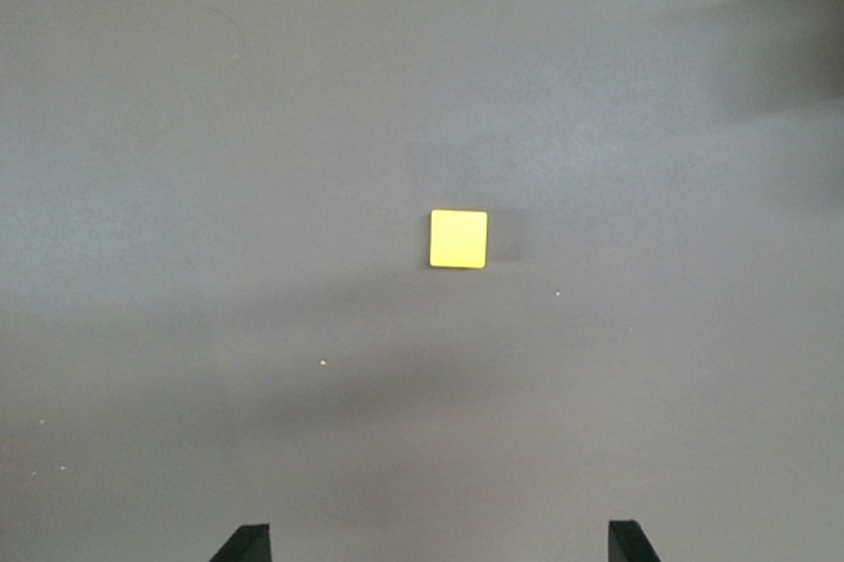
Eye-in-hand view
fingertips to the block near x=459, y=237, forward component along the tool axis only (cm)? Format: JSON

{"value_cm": 35.9}

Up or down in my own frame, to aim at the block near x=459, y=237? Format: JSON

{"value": "up"}

